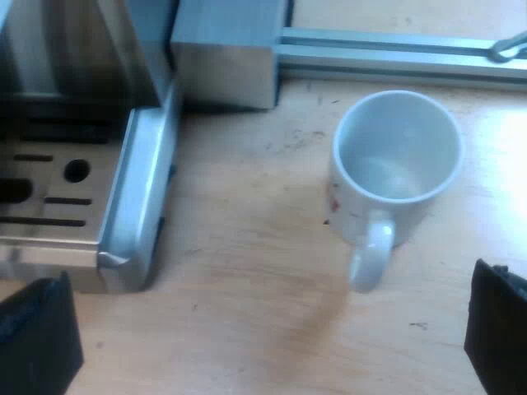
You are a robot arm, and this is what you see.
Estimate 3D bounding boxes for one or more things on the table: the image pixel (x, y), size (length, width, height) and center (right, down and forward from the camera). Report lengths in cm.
1. white mug: [394, 152], [11.8, 7.7, 9.6], [7.7, -0.2, 35.7] cm

